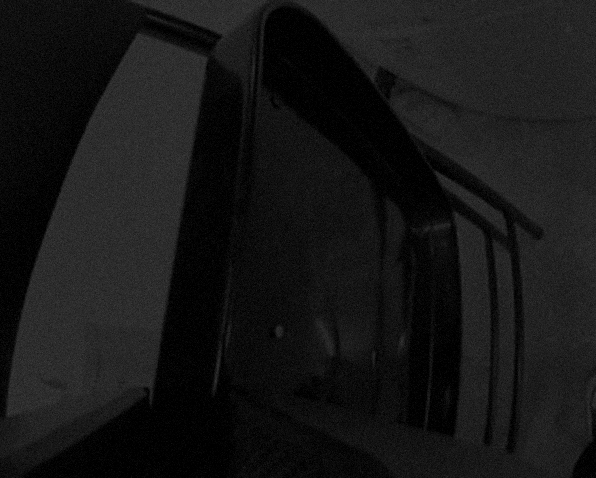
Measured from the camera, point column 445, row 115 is 33.2 inches away.
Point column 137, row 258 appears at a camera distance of 28.7 inches.
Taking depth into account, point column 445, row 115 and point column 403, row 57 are 12.1 inches apart.
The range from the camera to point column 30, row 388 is 25.6 inches.
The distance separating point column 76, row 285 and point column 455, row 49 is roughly 36.7 inches.
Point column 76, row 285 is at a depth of 25.7 inches.
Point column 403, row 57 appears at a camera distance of 23.5 inches.
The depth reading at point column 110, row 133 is 23.1 inches.
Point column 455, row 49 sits 19.8 inches from the camera.
